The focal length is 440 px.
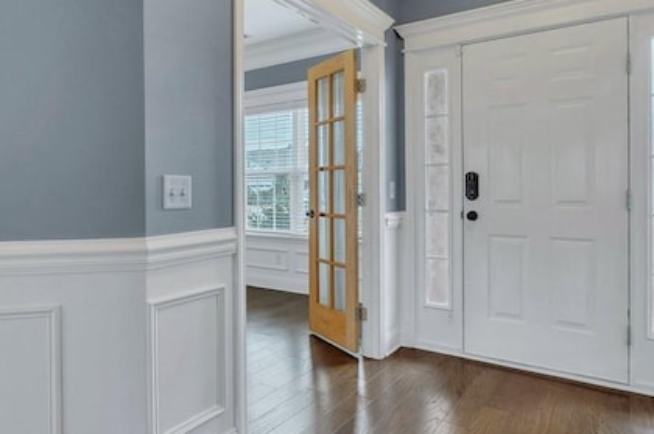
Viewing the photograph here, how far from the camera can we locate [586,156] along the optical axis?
2501 mm

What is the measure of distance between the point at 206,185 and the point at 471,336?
207cm

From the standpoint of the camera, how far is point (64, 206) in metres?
1.48

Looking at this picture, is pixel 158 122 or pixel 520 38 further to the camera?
pixel 520 38

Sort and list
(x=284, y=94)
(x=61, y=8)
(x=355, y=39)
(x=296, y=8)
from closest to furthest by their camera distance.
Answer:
(x=61, y=8) < (x=296, y=8) < (x=355, y=39) < (x=284, y=94)

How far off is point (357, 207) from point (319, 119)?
0.83 meters

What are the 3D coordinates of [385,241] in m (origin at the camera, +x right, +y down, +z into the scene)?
(0.40, 0.16, 3.03)

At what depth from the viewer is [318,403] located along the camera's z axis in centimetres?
242

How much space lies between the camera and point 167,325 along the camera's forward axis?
1.65 metres

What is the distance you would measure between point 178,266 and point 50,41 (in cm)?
87

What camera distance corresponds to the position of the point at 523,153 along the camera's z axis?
268 centimetres

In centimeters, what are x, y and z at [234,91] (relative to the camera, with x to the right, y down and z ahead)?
(-39, -54, 187)

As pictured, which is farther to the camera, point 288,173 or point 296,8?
point 288,173

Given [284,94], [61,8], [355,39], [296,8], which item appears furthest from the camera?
[284,94]

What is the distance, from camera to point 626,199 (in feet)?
7.90

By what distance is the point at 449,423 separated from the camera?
7.14 ft

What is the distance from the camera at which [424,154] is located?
120 inches

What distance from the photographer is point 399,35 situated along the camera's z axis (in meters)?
3.06

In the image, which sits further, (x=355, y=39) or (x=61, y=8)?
(x=355, y=39)

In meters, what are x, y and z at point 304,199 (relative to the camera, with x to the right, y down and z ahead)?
(-0.25, -0.20, 4.89)

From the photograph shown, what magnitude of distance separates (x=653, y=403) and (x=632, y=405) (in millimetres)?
119

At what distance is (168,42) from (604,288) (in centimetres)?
255

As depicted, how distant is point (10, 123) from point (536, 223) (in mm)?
2623
